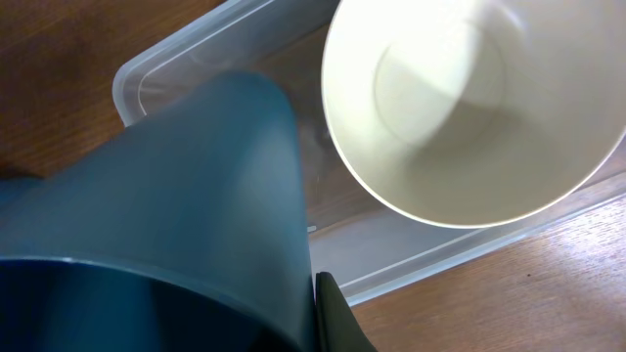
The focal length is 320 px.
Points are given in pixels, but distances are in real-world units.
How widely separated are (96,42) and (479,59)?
12.13 inches

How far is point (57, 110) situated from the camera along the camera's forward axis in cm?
28.4

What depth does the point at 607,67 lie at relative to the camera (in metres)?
0.17

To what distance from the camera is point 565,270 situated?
290 mm

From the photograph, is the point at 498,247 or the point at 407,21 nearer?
the point at 407,21

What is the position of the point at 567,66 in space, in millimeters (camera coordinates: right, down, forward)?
(154, -66, 190)

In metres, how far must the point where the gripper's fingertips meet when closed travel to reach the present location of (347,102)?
0.14

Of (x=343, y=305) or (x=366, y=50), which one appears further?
(x=366, y=50)

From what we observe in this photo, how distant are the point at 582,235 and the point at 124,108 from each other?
0.38m

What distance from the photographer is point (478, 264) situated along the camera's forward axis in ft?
0.96

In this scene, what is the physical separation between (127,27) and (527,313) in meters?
0.45

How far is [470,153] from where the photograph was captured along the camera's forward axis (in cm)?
22.9

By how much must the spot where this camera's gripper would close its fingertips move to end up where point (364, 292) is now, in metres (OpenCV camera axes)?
(0.050, 0.079, 0.212)

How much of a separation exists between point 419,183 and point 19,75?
0.35m

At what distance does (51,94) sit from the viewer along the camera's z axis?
281 mm

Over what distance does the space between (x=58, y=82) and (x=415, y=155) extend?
1.026 feet

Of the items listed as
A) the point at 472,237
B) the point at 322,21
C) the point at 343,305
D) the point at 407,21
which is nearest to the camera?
the point at 343,305

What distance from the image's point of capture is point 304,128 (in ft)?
0.90

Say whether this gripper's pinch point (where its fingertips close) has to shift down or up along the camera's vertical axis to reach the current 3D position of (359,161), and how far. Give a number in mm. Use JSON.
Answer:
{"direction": "up", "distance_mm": 43}

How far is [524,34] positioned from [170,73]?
228 millimetres

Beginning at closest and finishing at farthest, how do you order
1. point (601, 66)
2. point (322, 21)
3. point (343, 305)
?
1. point (343, 305)
2. point (601, 66)
3. point (322, 21)

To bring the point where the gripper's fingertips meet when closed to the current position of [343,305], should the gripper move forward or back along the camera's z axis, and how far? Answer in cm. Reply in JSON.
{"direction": "back", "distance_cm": 2.4}

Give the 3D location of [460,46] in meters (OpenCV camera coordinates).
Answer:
(0.103, -0.092, 0.222)

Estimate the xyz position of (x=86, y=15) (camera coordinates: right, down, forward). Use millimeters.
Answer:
(-191, -136, 264)

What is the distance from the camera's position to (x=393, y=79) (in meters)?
0.23

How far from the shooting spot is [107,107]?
281mm

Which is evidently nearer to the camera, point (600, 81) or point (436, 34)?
point (600, 81)
